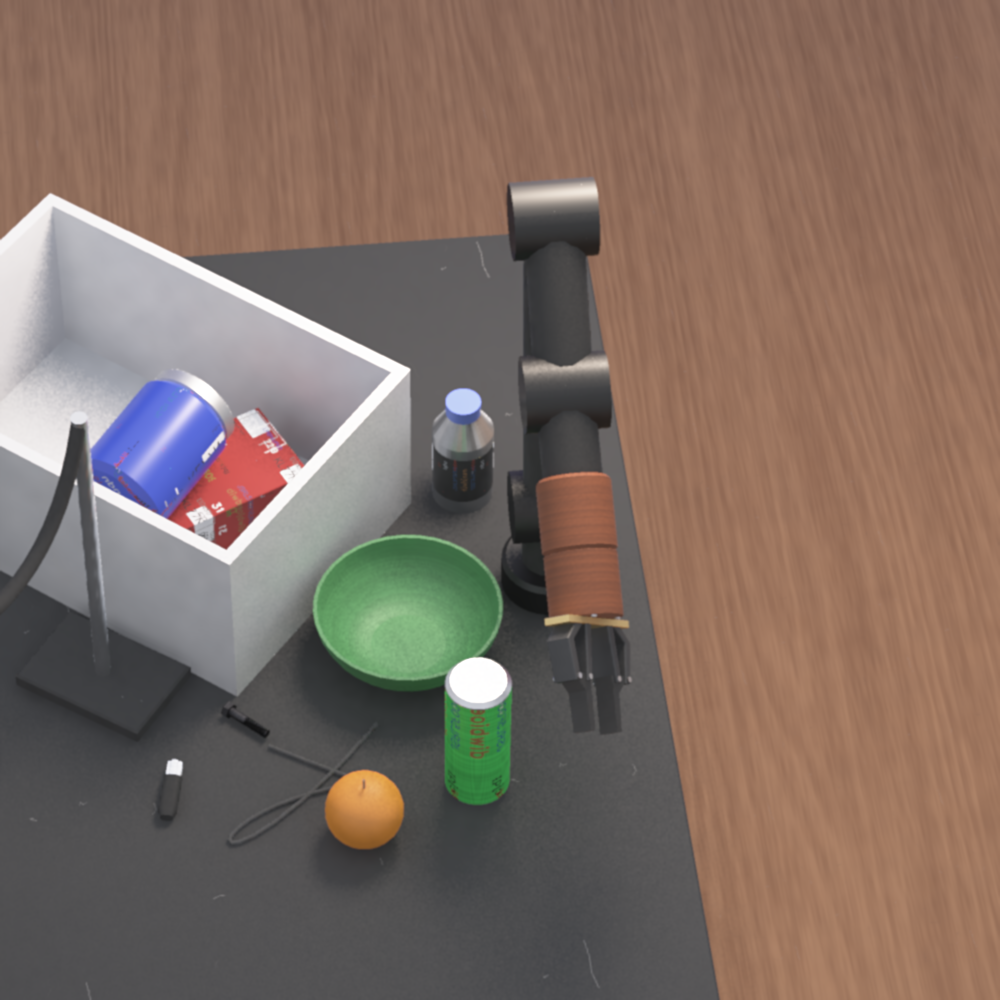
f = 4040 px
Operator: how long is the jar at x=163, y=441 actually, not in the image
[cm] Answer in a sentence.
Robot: Along its longest axis, the jar at x=163, y=441 measures 12 centimetres.
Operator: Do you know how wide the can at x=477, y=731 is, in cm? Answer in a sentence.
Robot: Measured across, the can at x=477, y=731 comes to 5 centimetres.
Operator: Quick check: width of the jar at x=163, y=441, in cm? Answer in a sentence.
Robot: The physical width of the jar at x=163, y=441 comes out to 9 centimetres.
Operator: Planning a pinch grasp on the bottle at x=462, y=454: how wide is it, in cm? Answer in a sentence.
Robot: The bottle at x=462, y=454 is approximately 5 centimetres in width.
